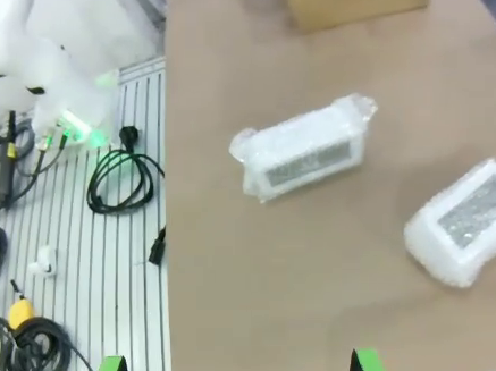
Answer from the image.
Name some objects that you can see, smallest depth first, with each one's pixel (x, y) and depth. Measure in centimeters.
white object: [311, 146], 46.3 cm
white object: [45, 263], 76.2 cm
coiled black cable: [142, 194], 77.9 cm

